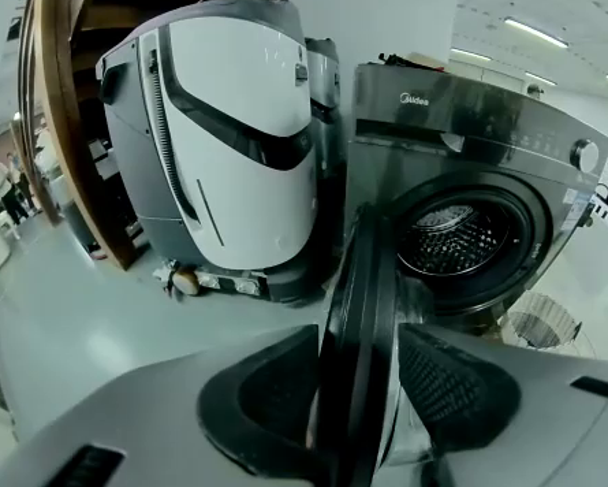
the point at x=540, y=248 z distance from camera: 12.3 inches
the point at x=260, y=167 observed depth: 22.6 inches
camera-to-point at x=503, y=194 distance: 11.2 inches
